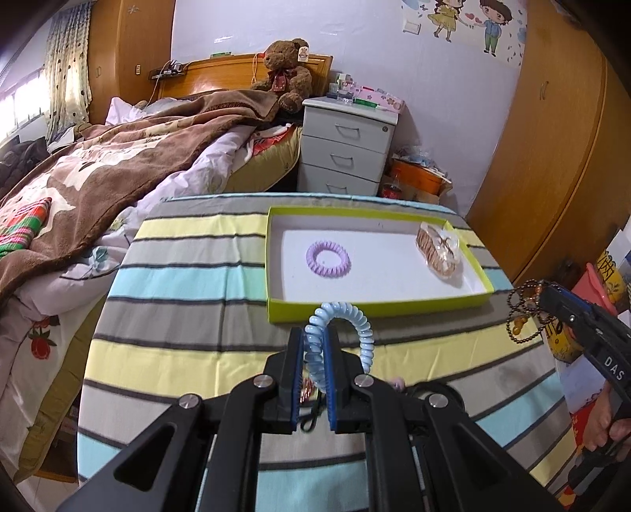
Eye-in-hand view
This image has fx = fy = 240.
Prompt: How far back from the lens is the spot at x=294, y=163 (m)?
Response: Around 1.024 meters

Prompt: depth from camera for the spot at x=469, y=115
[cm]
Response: Around 93.6 centimeters

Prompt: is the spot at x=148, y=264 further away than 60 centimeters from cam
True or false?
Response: False

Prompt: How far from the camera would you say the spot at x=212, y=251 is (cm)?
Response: Around 27.7 centimeters

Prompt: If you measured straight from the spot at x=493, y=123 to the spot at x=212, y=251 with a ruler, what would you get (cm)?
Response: Around 153.8 centimeters

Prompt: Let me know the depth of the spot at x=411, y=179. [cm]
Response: Around 112.4 centimeters

